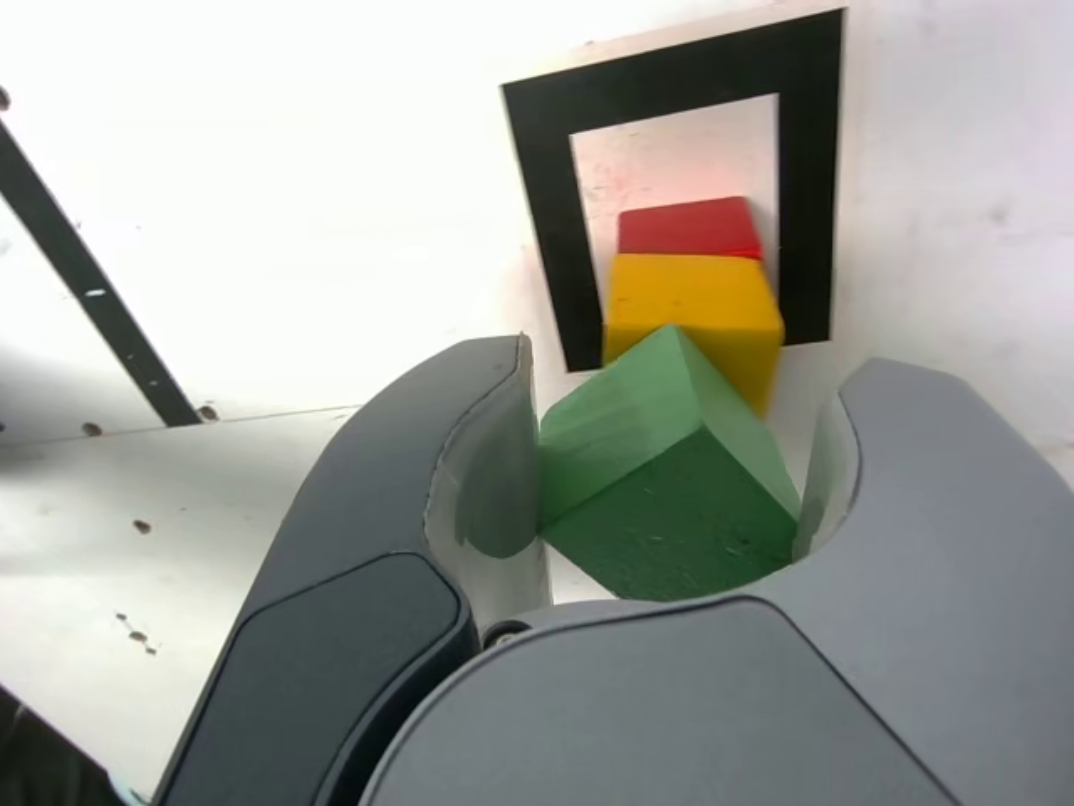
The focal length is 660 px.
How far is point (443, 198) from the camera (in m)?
0.22
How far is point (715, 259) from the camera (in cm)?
17.6
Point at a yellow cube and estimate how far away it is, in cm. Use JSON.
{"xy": [717, 298], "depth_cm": 15.7}
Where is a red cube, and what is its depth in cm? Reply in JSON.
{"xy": [717, 225], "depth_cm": 19.5}
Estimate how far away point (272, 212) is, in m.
0.23
